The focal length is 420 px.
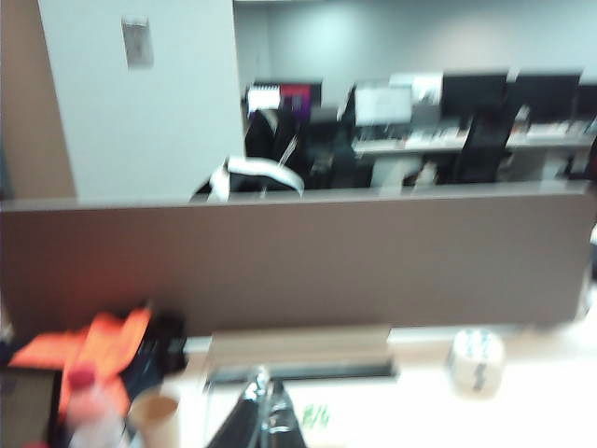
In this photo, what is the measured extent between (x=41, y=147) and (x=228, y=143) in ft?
2.807

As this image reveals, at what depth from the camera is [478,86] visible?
9.863 feet

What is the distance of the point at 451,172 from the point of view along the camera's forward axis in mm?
3135

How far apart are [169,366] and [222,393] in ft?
0.431

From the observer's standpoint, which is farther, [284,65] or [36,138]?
[284,65]

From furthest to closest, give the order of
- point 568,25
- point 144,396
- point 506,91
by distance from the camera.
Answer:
point 568,25
point 506,91
point 144,396

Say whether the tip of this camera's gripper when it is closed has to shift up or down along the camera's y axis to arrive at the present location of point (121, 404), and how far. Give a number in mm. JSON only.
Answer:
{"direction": "down", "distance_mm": 228}

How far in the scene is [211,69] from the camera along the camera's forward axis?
83.72 inches

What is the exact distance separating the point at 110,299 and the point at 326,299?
43.5cm

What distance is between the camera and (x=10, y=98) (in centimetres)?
156.0

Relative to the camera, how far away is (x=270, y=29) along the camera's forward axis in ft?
12.959

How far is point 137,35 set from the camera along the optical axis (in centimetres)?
192.6

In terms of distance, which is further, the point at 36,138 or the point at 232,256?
the point at 36,138

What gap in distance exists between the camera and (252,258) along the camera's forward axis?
2.746 ft

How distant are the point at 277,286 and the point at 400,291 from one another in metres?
0.257

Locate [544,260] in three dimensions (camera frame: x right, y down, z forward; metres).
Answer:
(0.484, 0.073, 0.866)

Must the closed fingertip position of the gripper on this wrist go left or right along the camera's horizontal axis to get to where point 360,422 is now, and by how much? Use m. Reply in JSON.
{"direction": "right", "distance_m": 0.099}

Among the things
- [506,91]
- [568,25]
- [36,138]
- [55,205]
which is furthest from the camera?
[568,25]

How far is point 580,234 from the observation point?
2.777 ft

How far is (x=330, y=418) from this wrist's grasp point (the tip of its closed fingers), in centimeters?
60.2

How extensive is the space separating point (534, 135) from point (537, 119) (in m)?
0.179

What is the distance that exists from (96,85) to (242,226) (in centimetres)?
150.3

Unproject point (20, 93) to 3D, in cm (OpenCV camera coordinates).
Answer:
(-108.9, -49.9, 161.3)

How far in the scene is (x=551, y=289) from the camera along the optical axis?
89.4 cm

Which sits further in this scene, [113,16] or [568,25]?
[568,25]

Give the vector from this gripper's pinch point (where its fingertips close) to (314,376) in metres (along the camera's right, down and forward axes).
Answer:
(0.026, 0.257, 0.731)

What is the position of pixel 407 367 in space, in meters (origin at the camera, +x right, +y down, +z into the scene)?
(0.199, 0.282, 0.841)
